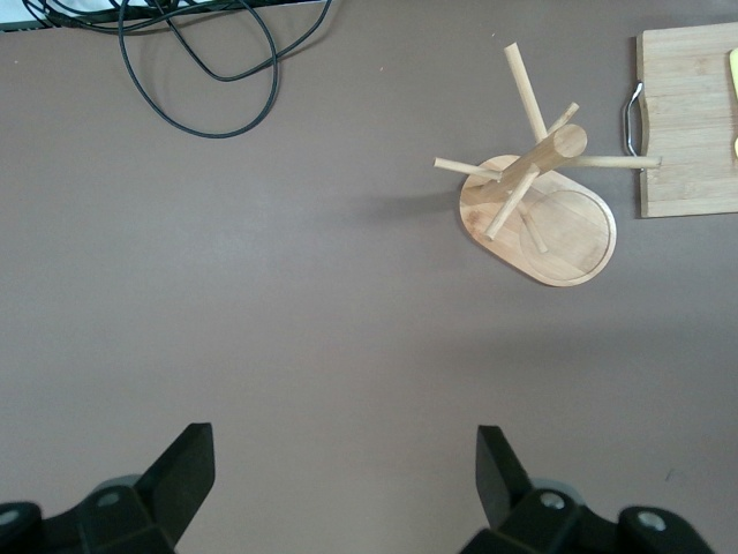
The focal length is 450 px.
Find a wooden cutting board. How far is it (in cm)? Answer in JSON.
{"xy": [687, 98], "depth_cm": 57.2}
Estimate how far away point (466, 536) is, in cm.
63.6
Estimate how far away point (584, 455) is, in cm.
62.2
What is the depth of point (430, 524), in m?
0.64
